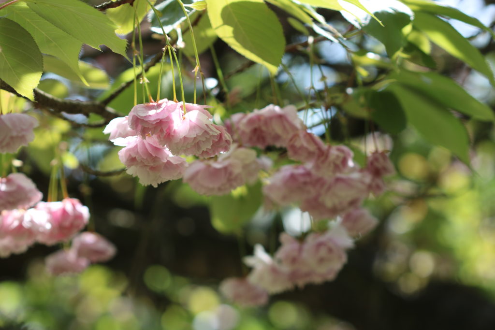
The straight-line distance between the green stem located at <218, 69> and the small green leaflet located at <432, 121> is 6.9 inches.
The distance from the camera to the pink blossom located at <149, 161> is 15.3 inches.
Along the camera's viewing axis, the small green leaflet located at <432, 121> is 21.6 inches out.
